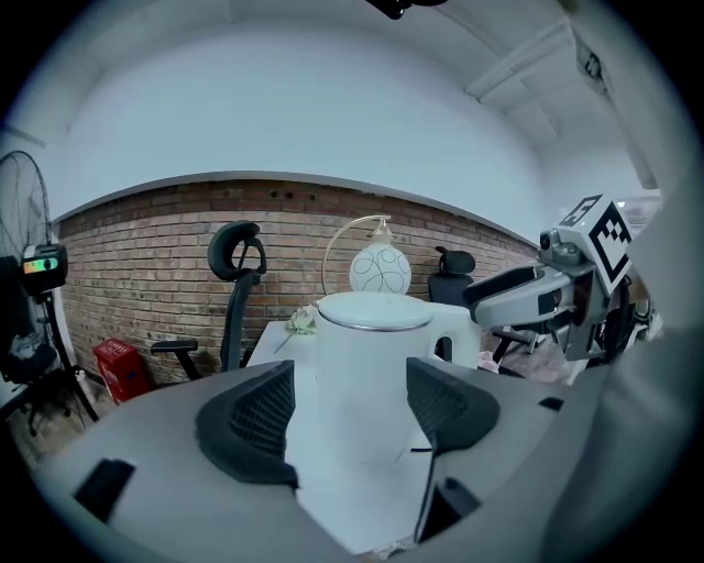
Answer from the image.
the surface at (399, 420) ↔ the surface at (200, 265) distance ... 0.97 metres
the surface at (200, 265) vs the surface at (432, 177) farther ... the surface at (432, 177)
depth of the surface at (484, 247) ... 1.20 metres
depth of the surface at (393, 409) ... 0.14 metres
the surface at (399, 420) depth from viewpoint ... 0.14 metres
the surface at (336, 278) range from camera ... 0.85 metres
